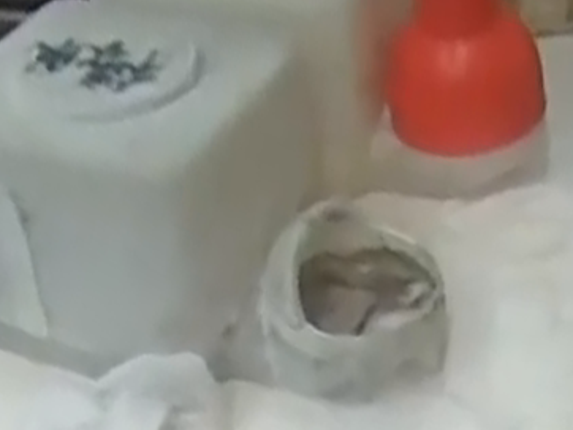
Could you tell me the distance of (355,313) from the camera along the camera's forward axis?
0.516 m

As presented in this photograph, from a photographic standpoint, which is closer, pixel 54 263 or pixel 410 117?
pixel 54 263

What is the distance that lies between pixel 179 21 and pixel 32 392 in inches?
6.04

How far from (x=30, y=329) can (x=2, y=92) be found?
9.8 cm

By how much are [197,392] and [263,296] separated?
0.150 ft

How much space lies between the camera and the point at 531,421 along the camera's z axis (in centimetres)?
46.7

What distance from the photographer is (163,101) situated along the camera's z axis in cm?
44.9

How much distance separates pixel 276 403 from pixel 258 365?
1.8 centimetres

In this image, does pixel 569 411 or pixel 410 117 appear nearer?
pixel 569 411

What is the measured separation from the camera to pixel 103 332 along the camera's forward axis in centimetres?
48.0

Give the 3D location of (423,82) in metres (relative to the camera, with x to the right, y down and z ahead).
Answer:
(0.060, -0.058, 0.548)

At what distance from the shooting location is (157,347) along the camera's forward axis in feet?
1.559

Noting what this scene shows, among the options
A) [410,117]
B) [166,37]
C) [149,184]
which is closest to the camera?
[149,184]

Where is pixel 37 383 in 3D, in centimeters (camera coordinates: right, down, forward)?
(-9.6, 6.5, 49.3)

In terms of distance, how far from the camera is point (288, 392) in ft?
1.594

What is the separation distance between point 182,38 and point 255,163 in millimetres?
55

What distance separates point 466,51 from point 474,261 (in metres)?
0.090

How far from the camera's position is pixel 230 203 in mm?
467

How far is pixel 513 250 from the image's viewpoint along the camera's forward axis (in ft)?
1.760

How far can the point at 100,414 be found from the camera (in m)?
0.463

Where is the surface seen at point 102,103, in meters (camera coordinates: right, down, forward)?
(-0.065, -0.040, 0.452)

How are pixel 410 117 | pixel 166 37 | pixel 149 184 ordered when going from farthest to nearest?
1. pixel 410 117
2. pixel 166 37
3. pixel 149 184
